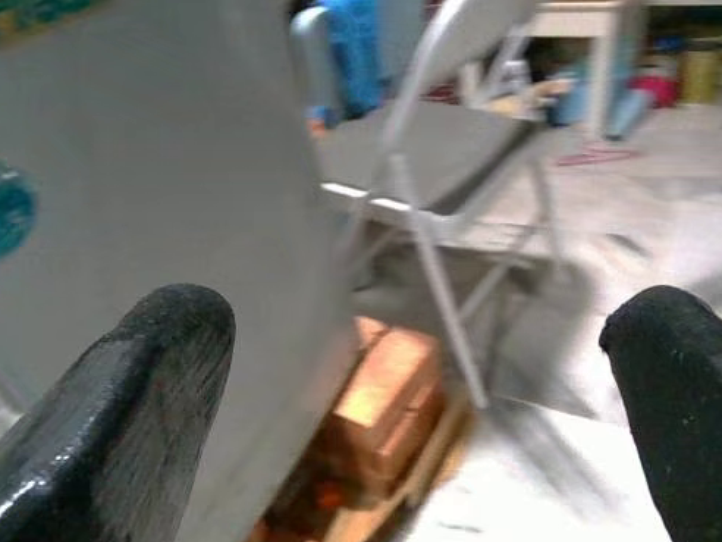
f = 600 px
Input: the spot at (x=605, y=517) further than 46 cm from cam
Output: Yes
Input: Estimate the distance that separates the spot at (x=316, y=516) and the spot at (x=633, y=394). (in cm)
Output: 93.7 cm
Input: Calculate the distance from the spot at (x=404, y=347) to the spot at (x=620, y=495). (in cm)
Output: 40.2 cm
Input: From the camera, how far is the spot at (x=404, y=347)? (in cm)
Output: 95.4 cm
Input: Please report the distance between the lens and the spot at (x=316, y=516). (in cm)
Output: 94.4 cm
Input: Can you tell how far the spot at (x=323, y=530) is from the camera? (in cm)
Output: 92.3 cm
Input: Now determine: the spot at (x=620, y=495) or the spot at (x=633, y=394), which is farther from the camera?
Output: The spot at (x=620, y=495)
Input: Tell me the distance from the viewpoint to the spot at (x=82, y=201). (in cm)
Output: 45.5 cm
